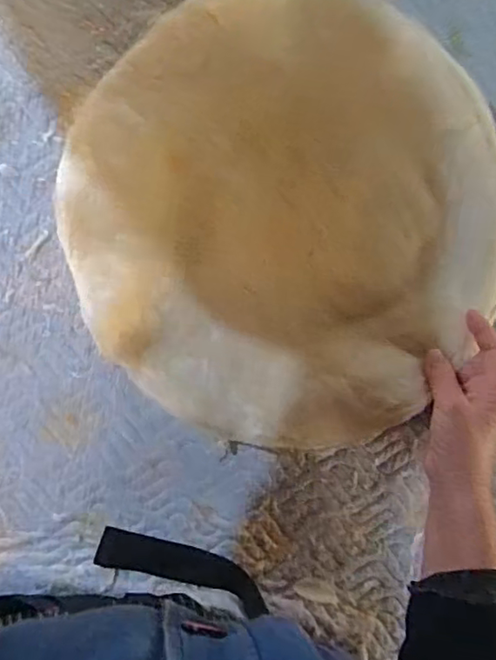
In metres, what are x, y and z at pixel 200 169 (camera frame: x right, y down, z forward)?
(-0.038, -0.131, 0.459)

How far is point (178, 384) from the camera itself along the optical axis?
0.471 m

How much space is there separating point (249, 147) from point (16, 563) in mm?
390

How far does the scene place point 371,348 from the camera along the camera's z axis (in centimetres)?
47.8

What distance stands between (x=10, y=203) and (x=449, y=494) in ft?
1.364

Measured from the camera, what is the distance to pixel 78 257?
440 mm

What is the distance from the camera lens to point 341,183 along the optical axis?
0.462 m

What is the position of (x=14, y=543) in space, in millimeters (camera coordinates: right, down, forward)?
(-191, 175, 483)

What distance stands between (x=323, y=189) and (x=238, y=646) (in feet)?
1.084

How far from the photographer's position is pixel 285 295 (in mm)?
476

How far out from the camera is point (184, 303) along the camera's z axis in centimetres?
46.6

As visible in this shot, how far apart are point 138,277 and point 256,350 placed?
4.45 inches

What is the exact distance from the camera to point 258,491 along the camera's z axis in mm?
493

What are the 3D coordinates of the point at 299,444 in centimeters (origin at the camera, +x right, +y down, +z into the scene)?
(4.5, 9.7, 48.5)

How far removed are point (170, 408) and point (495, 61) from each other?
41.5cm

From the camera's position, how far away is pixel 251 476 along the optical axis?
0.489 metres

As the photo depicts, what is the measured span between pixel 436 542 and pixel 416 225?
0.837 feet

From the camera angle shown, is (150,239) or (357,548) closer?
(150,239)

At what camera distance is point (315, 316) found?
478 mm
